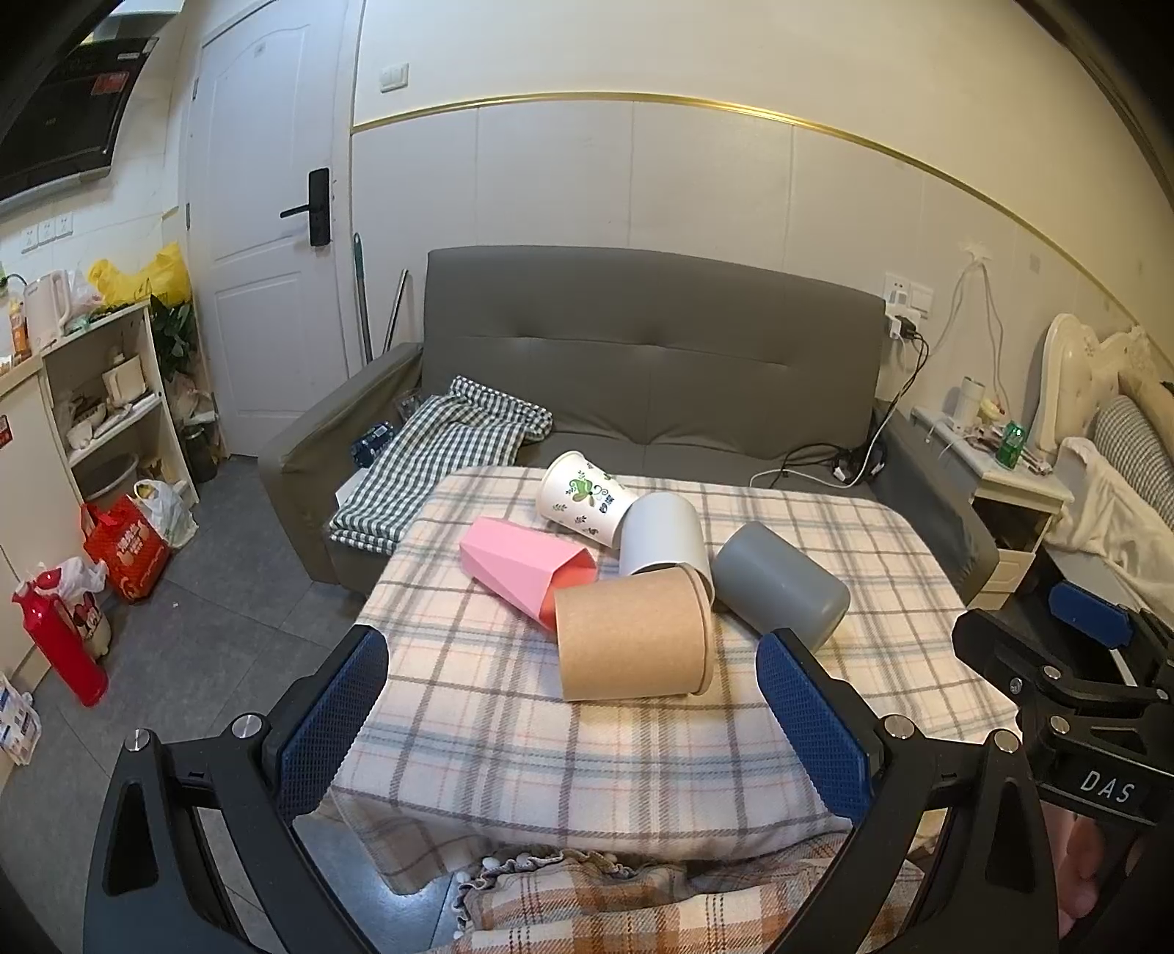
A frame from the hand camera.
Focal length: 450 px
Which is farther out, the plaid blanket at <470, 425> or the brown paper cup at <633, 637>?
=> The plaid blanket
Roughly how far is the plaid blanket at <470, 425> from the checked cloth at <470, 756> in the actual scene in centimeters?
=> About 79.4 cm
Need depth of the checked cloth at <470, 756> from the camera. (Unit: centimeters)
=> About 23.9 cm
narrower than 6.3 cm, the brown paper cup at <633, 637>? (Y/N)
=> N
